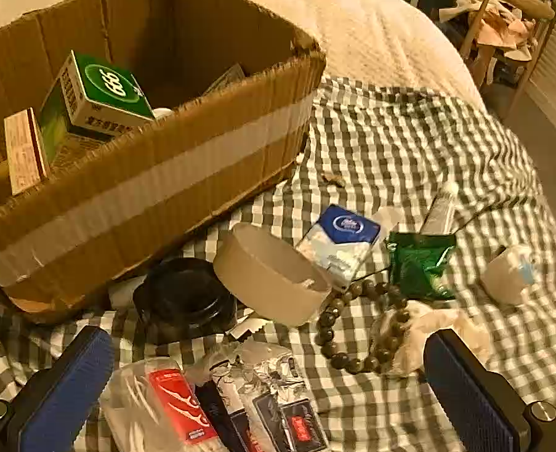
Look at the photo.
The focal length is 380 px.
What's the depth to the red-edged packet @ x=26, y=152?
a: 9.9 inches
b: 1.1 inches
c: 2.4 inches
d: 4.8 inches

a

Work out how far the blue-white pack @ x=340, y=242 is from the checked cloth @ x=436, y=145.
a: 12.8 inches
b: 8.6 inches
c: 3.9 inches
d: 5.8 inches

b

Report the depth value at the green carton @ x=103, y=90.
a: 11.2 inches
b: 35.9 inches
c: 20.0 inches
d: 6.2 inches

a

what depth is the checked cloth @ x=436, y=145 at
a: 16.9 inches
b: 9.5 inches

a

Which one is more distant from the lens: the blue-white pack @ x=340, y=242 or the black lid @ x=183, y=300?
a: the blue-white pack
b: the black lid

a

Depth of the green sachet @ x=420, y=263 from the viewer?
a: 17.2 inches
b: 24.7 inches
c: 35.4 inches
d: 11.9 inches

d

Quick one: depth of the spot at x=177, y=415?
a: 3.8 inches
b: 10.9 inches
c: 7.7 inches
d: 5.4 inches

c

